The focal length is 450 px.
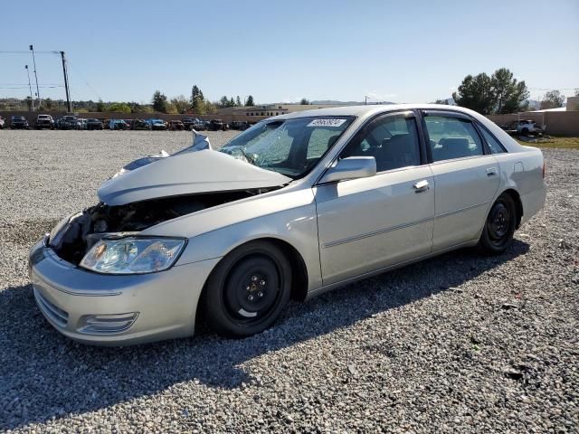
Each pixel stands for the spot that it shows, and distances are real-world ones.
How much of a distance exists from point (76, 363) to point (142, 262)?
0.80 meters

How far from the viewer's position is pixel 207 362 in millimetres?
2859

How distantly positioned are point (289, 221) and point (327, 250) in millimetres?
430

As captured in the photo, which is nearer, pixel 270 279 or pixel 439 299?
pixel 270 279

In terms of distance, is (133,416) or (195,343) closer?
(133,416)

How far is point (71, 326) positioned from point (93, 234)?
61cm

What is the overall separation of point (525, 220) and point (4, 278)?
5404 mm

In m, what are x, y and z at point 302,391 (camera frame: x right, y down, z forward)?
(0.07, 0.99, 2.54)

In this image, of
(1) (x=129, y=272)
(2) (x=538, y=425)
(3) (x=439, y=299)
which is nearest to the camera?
(2) (x=538, y=425)

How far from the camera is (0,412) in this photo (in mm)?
2363

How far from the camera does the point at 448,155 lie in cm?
430

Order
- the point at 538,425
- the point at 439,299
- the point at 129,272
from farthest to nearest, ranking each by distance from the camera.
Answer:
1. the point at 439,299
2. the point at 129,272
3. the point at 538,425

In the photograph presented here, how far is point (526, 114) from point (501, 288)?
52.1 m

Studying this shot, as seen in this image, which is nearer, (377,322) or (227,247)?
(227,247)

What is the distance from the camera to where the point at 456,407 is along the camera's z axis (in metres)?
2.40

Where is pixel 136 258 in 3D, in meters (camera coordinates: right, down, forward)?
(-0.93, 0.25, 2.74)

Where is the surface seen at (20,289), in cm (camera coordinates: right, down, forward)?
(-237, 64, 397)

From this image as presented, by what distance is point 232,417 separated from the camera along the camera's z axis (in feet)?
7.68

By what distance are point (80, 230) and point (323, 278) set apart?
188cm

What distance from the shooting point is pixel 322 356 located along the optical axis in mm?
2916

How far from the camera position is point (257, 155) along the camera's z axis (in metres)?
3.99

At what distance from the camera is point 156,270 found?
2719 millimetres

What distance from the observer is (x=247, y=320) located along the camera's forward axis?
3.15 metres
